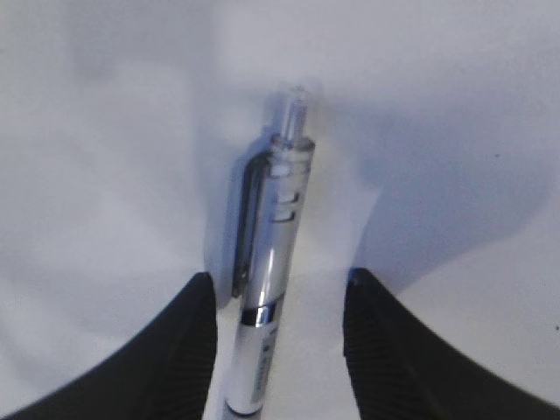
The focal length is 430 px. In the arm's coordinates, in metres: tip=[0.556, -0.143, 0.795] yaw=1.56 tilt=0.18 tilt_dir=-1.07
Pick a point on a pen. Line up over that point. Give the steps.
Pen: pixel (276, 174)
Where the gripper would land: (277, 283)
Gap right in the picture ~ 0.000 m
Gap up in the picture ~ 0.037 m
Picture right, in the arm's axes = (cos(yaw), sin(yaw)) = (cos(1.56), sin(1.56)) = (0.011, 1.000)
Picture up, in the arm's axes = (-sin(yaw), cos(yaw)) = (-1.000, 0.011)
Move = gap right * picture right + gap up * picture up = 0.000 * (0.011, 1.000) + 0.037 * (-1.000, 0.011) = (-0.037, 0.000) m
Target = tip + move = (0.556, -0.143) + (-0.037, 0.000) = (0.519, -0.143) m
Length of the move = sqrt((-0.037)**2 + 0.000**2) = 0.037 m
Lined up already (within 0.02 m)? 0.037 >= 0.02, so no
